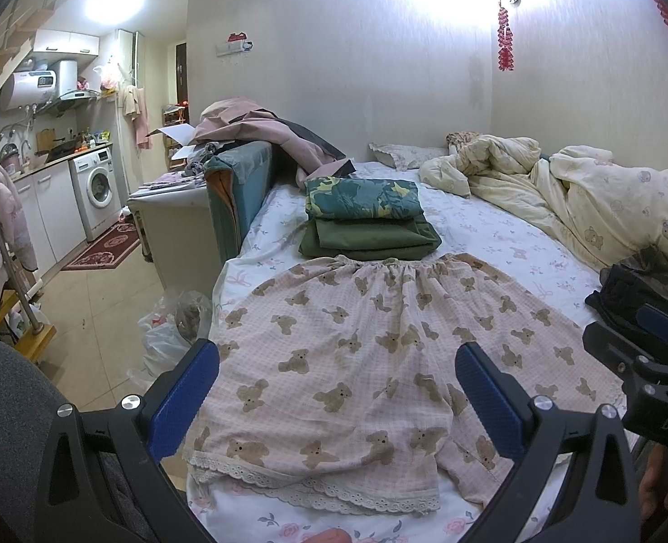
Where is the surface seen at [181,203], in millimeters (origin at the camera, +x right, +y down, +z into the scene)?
(-458, -200, 730)

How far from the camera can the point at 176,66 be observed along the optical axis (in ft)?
8.127

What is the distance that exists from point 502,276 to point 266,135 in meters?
0.929

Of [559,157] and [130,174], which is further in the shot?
[130,174]

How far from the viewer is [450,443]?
23.7cm

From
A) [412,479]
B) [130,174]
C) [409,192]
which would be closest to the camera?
[412,479]

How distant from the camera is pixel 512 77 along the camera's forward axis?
1163mm

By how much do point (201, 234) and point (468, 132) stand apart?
5.520 ft

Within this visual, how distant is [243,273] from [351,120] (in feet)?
4.725

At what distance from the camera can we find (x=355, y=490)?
19.9 cm

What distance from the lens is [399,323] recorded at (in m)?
0.417

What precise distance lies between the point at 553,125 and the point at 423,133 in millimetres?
879

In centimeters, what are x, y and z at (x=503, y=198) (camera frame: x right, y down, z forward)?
(66.5, -28.0, 92.0)

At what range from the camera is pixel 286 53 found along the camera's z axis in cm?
128.8

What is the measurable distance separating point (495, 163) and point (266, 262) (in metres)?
1.059

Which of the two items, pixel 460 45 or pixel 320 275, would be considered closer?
pixel 320 275

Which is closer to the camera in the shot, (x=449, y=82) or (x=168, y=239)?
(x=168, y=239)

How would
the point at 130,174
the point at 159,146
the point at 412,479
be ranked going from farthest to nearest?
1. the point at 159,146
2. the point at 130,174
3. the point at 412,479

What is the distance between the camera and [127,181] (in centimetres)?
221.5

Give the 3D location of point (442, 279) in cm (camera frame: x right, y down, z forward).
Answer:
(21.4, 1.7, 52.1)

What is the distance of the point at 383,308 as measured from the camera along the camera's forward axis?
0.451 metres

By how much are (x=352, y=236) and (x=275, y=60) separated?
4.744 feet

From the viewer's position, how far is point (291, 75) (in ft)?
4.490
